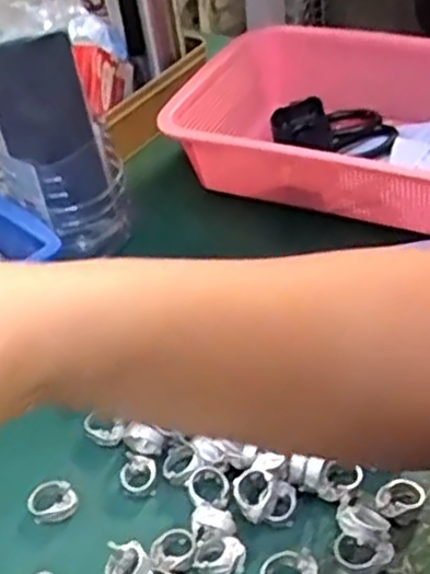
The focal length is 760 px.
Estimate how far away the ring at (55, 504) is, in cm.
48.8
